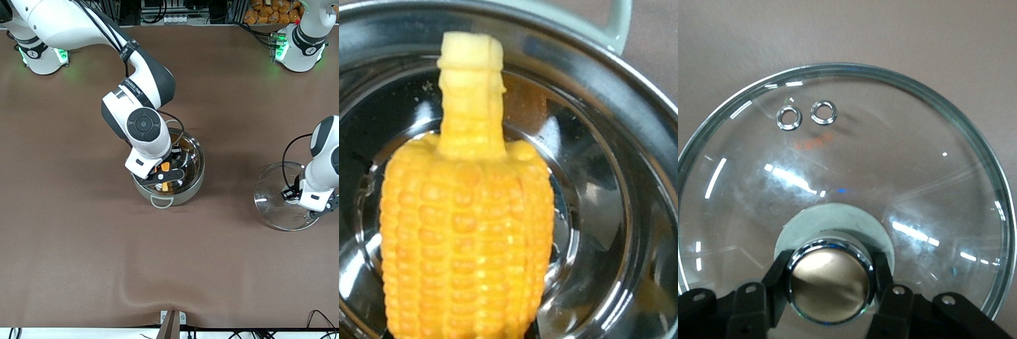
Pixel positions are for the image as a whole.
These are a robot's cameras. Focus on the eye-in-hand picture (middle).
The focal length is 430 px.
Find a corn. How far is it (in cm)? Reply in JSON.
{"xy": [464, 253], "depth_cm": 10.8}
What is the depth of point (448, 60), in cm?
11.5
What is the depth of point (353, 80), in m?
0.19
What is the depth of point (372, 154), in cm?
24.0
